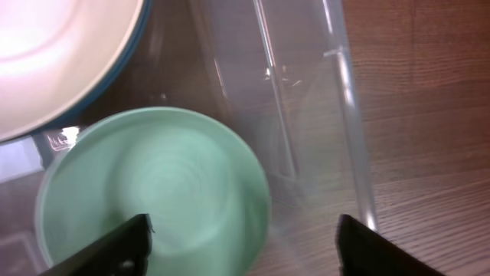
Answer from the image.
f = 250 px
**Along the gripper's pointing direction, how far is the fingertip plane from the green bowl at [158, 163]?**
Roughly 7.9 centimetres ahead of the tips.

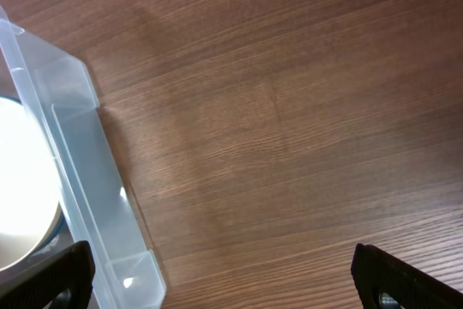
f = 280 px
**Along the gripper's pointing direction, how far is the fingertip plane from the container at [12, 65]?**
Roughly 16.7 centimetres ahead of the tips.

